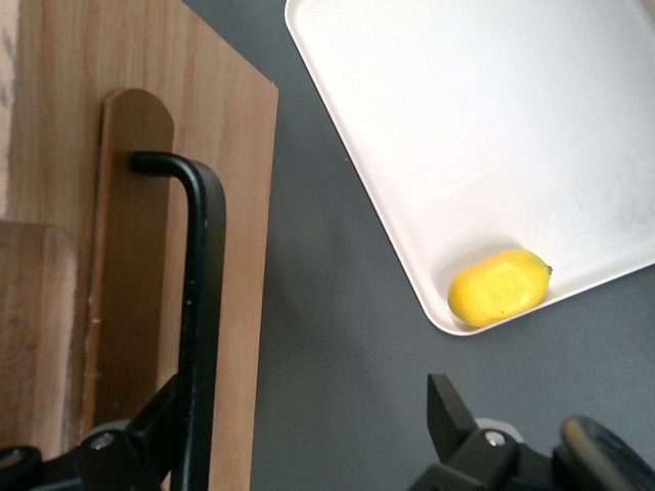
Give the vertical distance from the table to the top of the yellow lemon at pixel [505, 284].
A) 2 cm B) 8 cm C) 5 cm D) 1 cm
C

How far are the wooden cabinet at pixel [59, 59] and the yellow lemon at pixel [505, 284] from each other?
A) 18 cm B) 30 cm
B

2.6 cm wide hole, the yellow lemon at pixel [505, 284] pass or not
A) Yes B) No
B

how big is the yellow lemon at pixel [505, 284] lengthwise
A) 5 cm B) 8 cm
B

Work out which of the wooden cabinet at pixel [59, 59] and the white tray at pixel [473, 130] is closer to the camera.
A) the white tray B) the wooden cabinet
B

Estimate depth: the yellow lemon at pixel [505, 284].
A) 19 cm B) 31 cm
B

